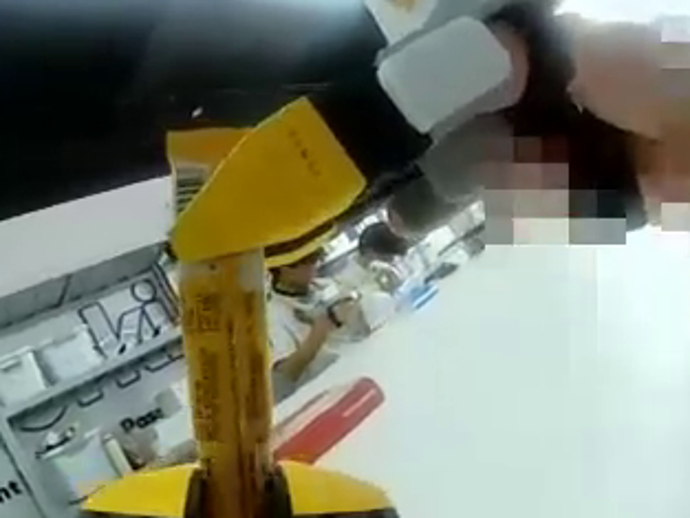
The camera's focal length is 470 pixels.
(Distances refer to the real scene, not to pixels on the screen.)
point 254,84 distance from point 102,228: 5.3 feet
point 265,49 distance to camera: 10.2 feet
point 73,190 z distance from camera: 9.7 feet
point 254,84 distance from viewpoint: 11.2 feet
shallower of point 179,102 and point 51,404: Point 51,404
point 102,228 distance from lens: 9.9 feet
